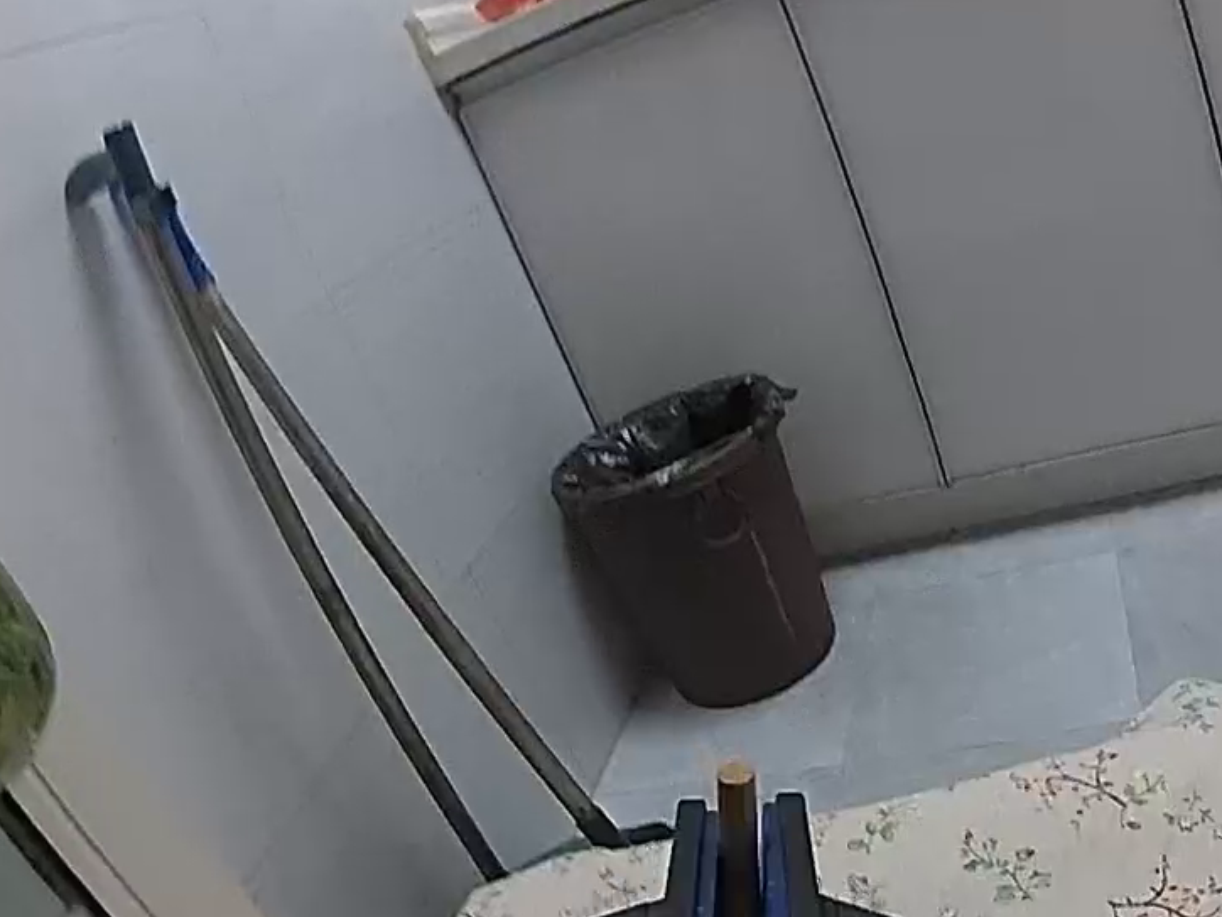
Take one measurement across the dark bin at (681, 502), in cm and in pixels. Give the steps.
Actual size ≈ 36.0 cm
Edge pixels: (654, 403), (785, 686)
Size in the image = √((785 - 654)² + (686 - 403)²) = 312 px
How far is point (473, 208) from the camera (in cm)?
110.9
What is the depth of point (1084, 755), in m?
0.523
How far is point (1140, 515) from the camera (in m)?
1.195
